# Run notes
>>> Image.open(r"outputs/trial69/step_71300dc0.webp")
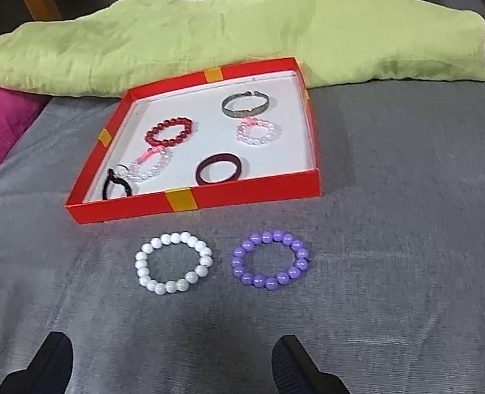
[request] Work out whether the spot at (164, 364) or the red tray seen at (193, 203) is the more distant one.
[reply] The red tray seen at (193, 203).
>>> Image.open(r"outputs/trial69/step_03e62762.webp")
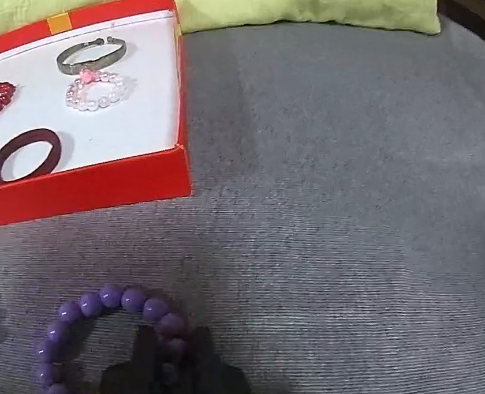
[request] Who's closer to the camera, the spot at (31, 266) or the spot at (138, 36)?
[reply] The spot at (31, 266).
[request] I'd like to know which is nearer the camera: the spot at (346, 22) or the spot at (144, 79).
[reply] The spot at (144, 79).
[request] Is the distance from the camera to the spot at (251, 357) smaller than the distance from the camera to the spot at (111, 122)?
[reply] Yes.
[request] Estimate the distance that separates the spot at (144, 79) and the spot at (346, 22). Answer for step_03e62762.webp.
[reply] 0.244 m.
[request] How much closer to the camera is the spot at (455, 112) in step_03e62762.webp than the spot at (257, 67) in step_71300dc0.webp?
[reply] 0.255 m.
